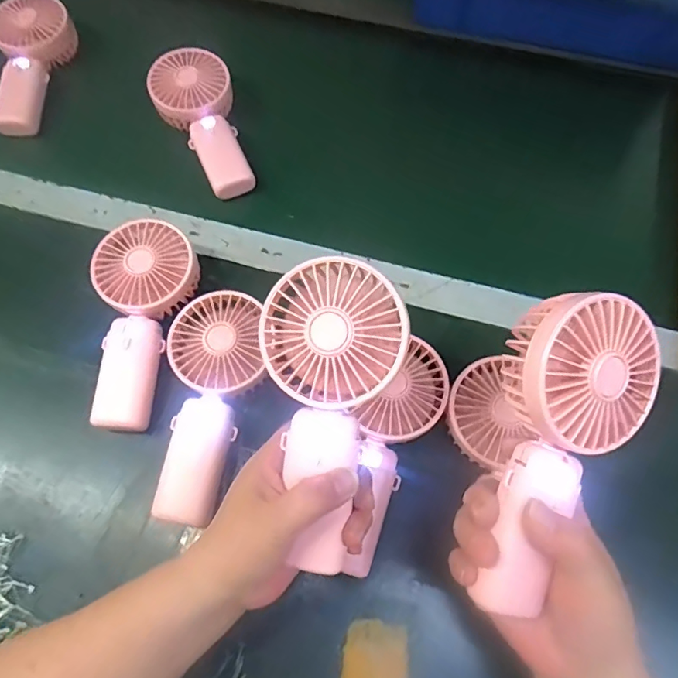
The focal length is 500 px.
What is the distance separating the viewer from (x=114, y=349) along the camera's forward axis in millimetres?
412

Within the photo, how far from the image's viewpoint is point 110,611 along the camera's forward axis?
28.6 centimetres

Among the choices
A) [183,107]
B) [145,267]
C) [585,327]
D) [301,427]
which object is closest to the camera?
[585,327]

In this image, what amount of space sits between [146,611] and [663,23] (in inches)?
29.49

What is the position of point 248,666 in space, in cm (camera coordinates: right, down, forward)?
(-6.4, 23.3, 35.2)

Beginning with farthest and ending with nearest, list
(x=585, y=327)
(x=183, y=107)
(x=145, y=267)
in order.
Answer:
(x=183, y=107)
(x=145, y=267)
(x=585, y=327)

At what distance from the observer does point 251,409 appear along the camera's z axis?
0.422 m

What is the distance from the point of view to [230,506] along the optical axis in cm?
28.9

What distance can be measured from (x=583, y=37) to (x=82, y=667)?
0.770 metres

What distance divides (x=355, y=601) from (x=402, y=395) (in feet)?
0.520

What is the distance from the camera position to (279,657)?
35.7cm

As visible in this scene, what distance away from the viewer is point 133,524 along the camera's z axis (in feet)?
1.272

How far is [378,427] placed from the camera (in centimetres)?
38.2

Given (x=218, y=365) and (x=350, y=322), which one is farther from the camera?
(x=218, y=365)

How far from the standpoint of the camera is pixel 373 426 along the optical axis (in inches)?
15.02

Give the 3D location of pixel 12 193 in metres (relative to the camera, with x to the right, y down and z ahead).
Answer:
(-0.335, -0.149, 0.510)

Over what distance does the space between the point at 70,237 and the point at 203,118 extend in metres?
0.185

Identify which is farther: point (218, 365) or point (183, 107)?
point (183, 107)

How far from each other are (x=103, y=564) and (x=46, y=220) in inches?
13.13

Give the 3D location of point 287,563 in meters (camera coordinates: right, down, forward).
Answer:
(-0.030, 0.131, 0.290)

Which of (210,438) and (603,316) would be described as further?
(210,438)

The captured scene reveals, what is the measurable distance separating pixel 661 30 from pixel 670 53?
0.090 ft

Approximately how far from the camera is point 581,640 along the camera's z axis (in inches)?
10.10
